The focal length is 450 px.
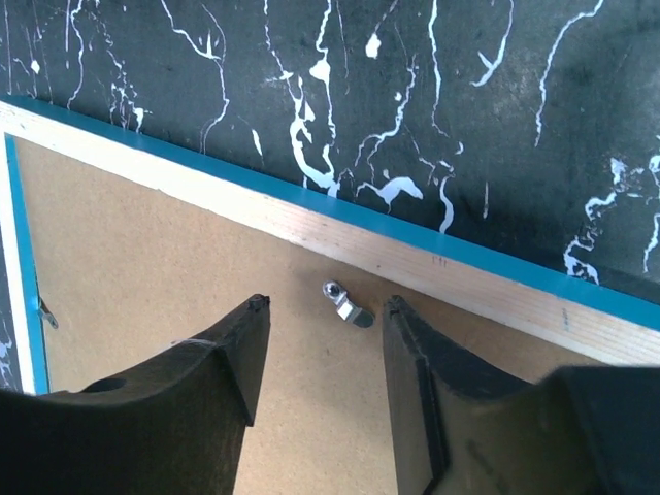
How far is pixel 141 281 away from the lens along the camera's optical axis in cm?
21.9

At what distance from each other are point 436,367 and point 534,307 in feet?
0.19

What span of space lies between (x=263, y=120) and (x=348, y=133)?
3.7 cm

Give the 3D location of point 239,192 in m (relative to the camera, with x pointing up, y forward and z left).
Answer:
(0.021, 0.168, 0.033)

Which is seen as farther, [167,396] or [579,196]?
[579,196]

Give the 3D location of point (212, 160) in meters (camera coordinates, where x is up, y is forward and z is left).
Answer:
(0.037, 0.190, 0.049)

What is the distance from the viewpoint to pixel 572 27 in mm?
119

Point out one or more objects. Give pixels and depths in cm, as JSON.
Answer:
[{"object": "small metal clip", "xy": [349, 306], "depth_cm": 16.0}]

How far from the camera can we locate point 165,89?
0.642ft

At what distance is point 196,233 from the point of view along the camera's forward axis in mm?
190

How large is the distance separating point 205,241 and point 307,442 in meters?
0.10

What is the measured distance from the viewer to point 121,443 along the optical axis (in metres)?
0.05

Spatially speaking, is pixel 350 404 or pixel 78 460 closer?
pixel 78 460

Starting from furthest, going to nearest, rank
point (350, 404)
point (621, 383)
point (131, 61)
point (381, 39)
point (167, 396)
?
point (131, 61) → point (350, 404) → point (381, 39) → point (167, 396) → point (621, 383)

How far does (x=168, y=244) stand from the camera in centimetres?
20.1

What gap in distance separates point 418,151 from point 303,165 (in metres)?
0.05

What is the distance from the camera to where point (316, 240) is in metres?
0.16

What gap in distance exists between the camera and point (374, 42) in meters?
0.15
